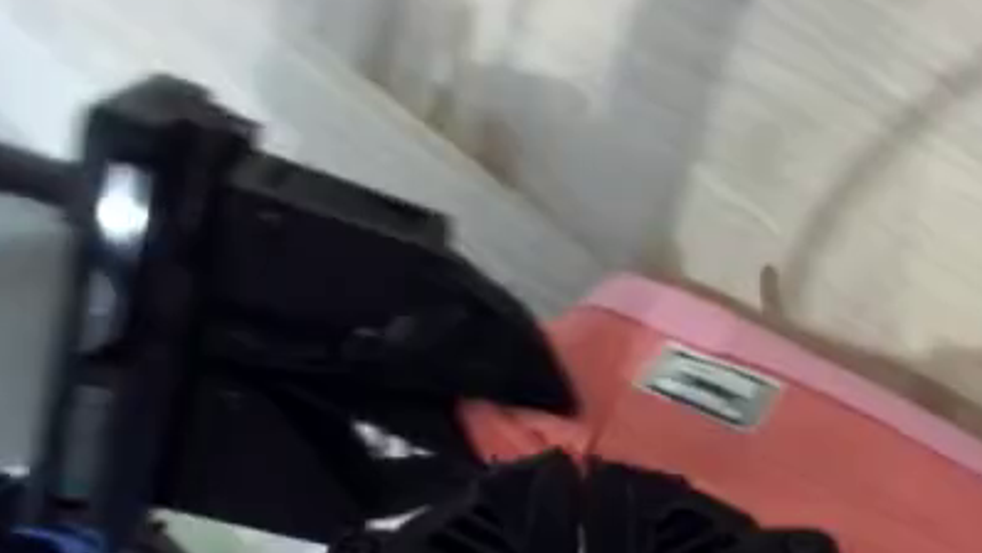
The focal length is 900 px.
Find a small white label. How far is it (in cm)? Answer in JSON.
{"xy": [697, 378], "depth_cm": 25.7}
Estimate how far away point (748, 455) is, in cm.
23.9
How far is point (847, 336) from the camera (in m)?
0.274
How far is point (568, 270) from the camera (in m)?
0.317
